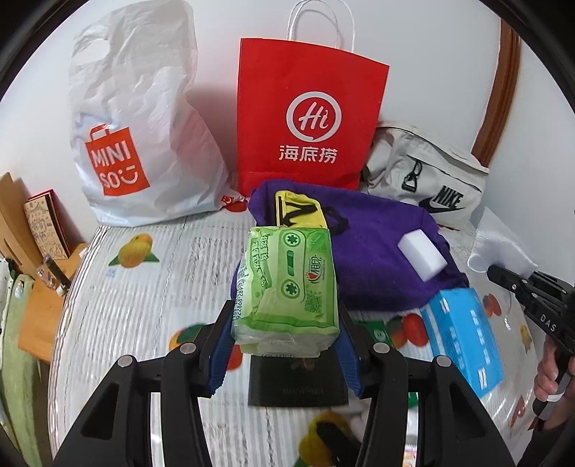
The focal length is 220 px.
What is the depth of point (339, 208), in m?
0.381
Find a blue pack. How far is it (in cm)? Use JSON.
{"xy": [458, 328], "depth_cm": 19.1}
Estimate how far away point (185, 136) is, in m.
0.226
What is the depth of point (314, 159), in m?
0.345
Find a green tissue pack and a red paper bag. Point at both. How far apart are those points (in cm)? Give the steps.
Green tissue pack: at (286, 299), depth: about 10.1 cm
Red paper bag: at (310, 102), depth: about 26.9 cm
Gap across the image: about 24.0 cm
Depth gap = 26.9 - 10.1 = 16.8 cm
Distance = sqrt(gap across the image^2 + depth gap^2) = sqrt(24.0^2 + 16.8^2) = 29.3 cm
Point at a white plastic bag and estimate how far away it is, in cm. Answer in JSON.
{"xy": [148, 161], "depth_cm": 21.1}
